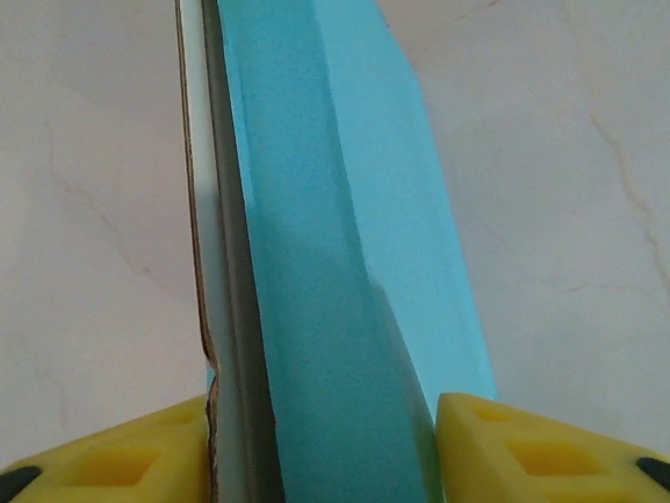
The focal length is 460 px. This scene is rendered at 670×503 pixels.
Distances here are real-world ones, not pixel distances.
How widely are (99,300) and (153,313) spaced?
0.054 m

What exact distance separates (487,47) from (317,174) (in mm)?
168

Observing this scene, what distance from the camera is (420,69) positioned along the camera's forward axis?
0.779ft

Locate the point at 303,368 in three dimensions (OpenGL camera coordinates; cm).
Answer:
(-0.6, -2.3, -9.1)

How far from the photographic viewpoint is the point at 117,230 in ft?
1.044

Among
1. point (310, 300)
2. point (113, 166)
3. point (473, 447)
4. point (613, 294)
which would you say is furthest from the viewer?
point (113, 166)

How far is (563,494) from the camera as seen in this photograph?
0.058m

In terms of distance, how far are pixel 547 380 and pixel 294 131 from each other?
14.9cm

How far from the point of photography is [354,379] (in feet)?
0.289

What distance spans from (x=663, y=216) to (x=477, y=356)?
0.091m

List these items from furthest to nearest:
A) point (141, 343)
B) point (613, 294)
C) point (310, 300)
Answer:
1. point (141, 343)
2. point (613, 294)
3. point (310, 300)

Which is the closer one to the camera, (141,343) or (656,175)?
(656,175)

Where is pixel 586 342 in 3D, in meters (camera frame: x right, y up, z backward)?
(0.101, -0.036, -0.183)

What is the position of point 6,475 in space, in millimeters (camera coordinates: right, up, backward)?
(-45, -31, -62)

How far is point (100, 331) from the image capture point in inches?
12.09

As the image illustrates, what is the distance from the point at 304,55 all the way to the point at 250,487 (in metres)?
0.096

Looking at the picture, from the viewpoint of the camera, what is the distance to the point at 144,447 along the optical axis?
71 millimetres

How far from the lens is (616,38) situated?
19.9cm

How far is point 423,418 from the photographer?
0.090 metres

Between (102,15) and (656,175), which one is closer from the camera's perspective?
(656,175)

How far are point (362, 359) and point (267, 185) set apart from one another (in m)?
0.044

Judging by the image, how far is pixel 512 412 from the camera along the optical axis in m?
0.080

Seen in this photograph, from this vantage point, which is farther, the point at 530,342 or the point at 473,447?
the point at 530,342
